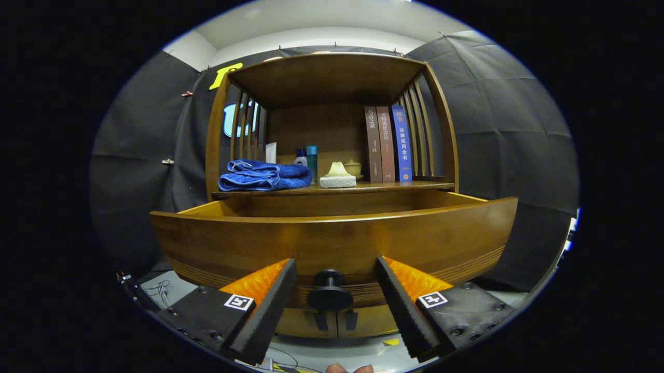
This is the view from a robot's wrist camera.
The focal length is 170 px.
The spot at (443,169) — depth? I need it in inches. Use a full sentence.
The distance between the camera and the spot at (443,169) comes out to 34.4 inches.

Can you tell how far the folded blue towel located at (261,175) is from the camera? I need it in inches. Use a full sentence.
The folded blue towel located at (261,175) appears at a camera distance of 12.4 inches.

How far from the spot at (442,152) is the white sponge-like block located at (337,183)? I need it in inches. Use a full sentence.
The distance separating the white sponge-like block located at (337,183) and the spot at (442,152) is roughly 34.7 inches.

